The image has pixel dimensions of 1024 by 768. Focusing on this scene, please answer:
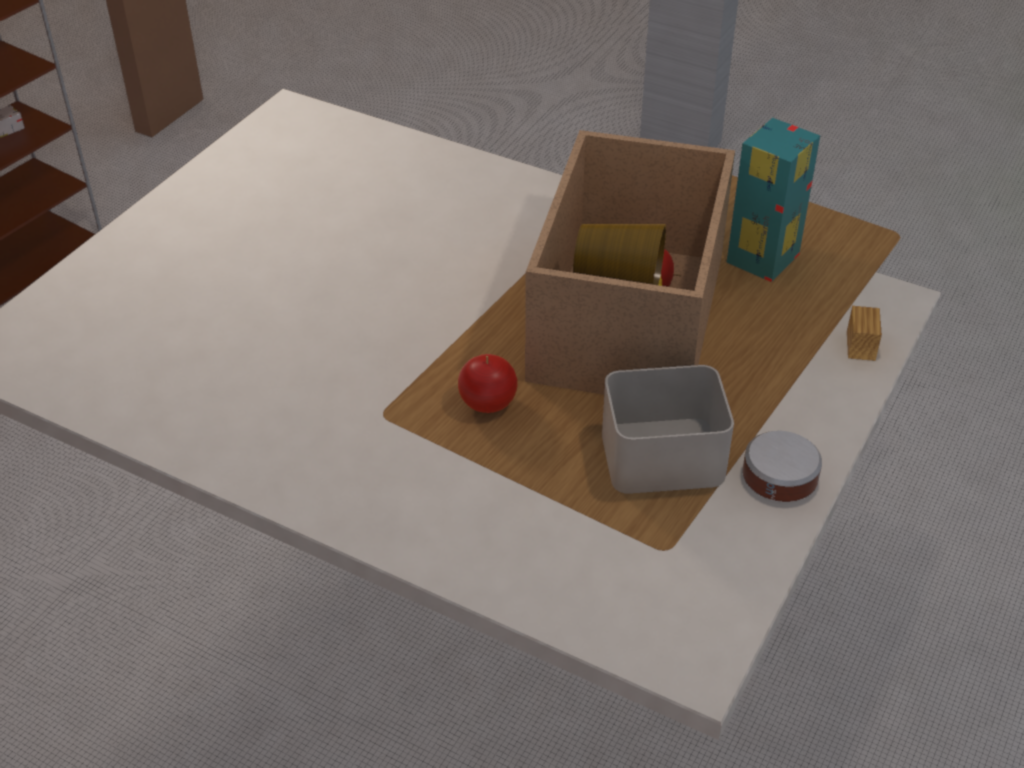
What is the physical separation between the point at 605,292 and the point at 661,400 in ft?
0.481

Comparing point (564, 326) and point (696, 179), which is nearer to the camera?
point (564, 326)

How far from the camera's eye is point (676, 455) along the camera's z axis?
148.0cm

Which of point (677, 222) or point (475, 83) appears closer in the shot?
point (677, 222)

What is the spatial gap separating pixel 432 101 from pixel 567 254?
76.91 inches

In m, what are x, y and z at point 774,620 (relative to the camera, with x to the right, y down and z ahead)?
(0.268, 0.242, 1.389)

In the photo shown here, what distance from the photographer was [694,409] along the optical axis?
1586 millimetres

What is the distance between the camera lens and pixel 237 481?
1.530 meters

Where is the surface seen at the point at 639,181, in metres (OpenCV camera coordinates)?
(0.165, -0.263, 1.764)

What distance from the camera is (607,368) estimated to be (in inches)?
63.05

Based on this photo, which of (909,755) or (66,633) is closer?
(909,755)

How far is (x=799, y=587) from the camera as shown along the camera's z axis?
2.406 m

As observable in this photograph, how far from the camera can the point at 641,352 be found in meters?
1.572

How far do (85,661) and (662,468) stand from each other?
1.253 meters

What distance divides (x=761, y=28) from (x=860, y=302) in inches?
91.33

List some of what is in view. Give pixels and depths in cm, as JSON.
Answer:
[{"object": "box", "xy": [772, 198], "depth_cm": 170.8}, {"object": "cup", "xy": [621, 251], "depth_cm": 157.0}]

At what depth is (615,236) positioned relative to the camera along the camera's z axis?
5.180ft

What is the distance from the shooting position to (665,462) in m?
1.486
